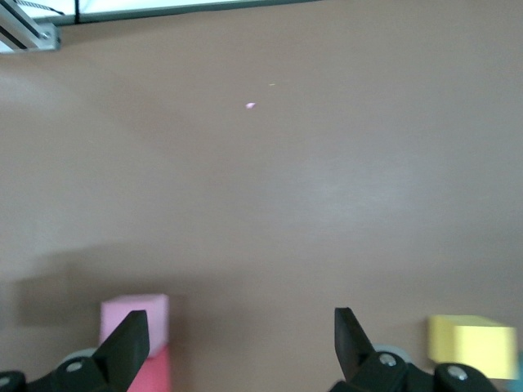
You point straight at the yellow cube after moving 10.8 in right and 5.5 in down.
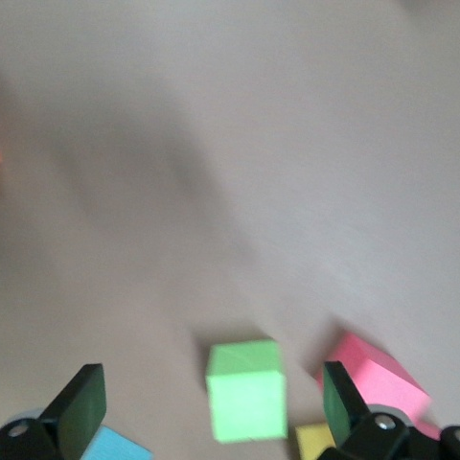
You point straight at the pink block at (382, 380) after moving 5.1 in right and 3.0 in down.
